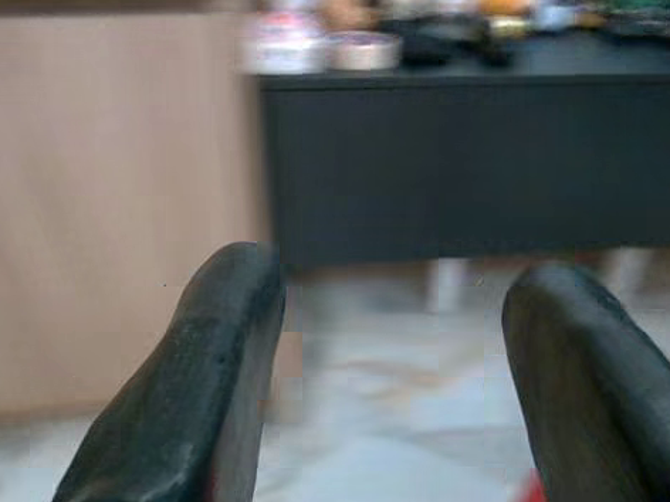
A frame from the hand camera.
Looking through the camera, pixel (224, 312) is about 8 centimeters away.
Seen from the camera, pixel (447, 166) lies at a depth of 97 centimeters.
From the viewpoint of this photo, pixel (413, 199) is 100 centimeters away.
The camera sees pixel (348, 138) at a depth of 92 centimeters.
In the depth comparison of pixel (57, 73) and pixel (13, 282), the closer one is pixel (57, 73).
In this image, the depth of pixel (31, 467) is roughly 94 centimeters.
